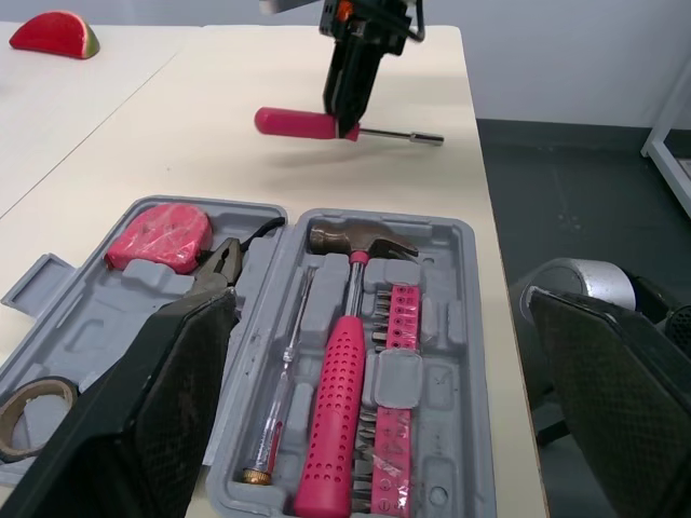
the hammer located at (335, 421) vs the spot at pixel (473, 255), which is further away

The spot at pixel (473, 255).

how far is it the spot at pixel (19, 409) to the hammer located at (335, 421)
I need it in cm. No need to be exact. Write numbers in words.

Sixteen centimetres.

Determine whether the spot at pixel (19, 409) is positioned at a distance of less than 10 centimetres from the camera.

No.

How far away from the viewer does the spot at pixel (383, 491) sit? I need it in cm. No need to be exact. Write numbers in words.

Eighteen centimetres.

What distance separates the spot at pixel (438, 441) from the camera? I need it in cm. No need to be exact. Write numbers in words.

Twenty centimetres.

